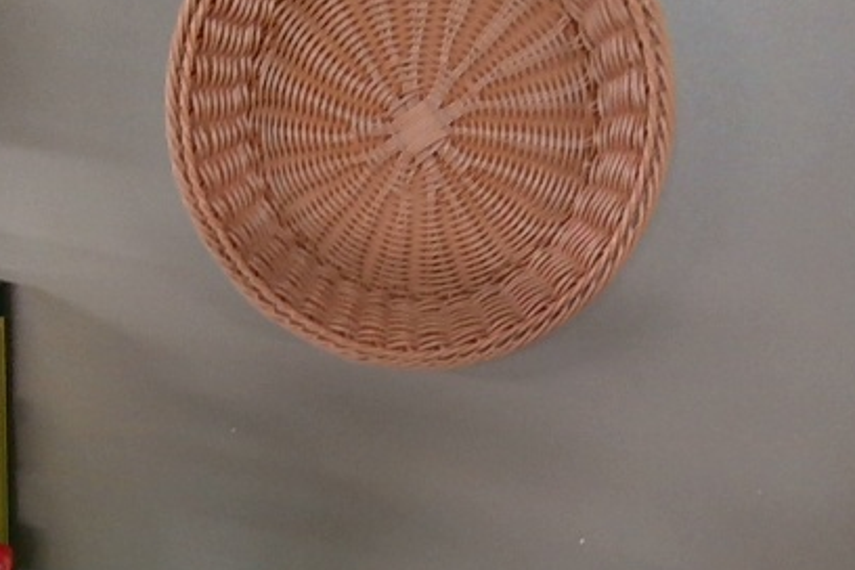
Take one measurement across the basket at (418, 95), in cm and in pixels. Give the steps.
Real size ≈ 29.0 cm
Edge pixels: (168, 129), (671, 129)
Apparent size = 671 - 168 = 503 px
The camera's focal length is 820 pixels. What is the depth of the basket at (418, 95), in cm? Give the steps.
Distance from the camera = focal length × real size / apparent size = 820 × 29.0 / 503 = 47.3 cm
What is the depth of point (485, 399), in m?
0.581
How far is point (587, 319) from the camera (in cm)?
55.2
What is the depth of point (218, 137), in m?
0.499
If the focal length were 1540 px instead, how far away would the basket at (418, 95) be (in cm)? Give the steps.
Distance from the camera = focal length × real size / apparent size = 1540 × 29.0 / 503 = 88.8 cm
